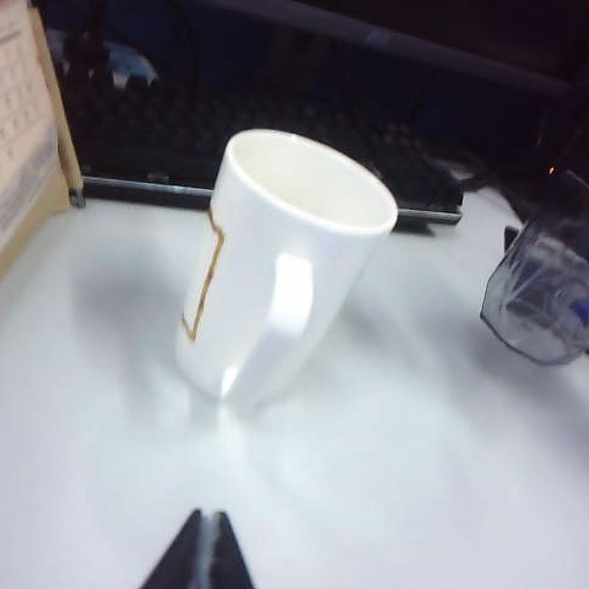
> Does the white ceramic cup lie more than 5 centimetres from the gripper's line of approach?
no
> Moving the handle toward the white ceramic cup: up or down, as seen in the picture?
up
